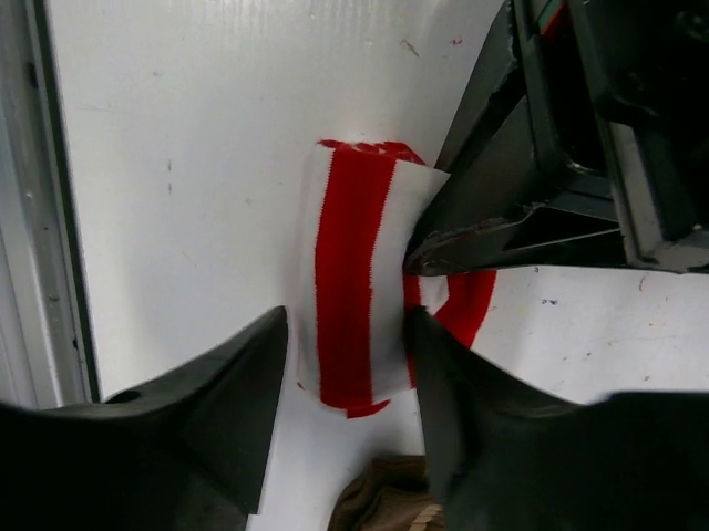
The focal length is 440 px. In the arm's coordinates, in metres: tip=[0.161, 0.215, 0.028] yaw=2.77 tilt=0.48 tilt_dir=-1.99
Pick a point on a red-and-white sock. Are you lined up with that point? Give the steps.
Red-and-white sock: at (352, 292)
Going straight down, the gripper lands at: (347, 317)
Gap right in the picture ≈ 0.002 m
Gap up in the picture ≈ 0.016 m
Picture right, in the arm's axes = (cos(yaw), sin(yaw)) = (cos(2.77), sin(2.77)) = (-0.932, 0.363)
Picture up, in the arm's axes = (-sin(yaw), cos(yaw)) = (-0.363, -0.932)
Move = gap right × picture right + gap up × picture up = 0.002 × (-0.932, 0.363) + 0.016 × (-0.363, -0.932) = (-0.008, -0.014) m
Goal = tip + move = (0.161, 0.215) + (-0.008, -0.014) = (0.153, 0.201) m
Length of the move = √((-0.008)² + (-0.014)²) = 0.016 m
Lined up (within 0.02 m)? 0.016 < 0.02, so yes
